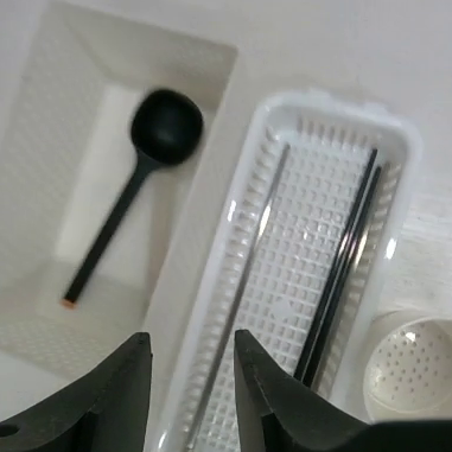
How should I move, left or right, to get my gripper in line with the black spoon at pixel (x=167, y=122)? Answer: left
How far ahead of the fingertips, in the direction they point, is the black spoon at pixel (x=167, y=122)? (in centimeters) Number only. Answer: 18.7
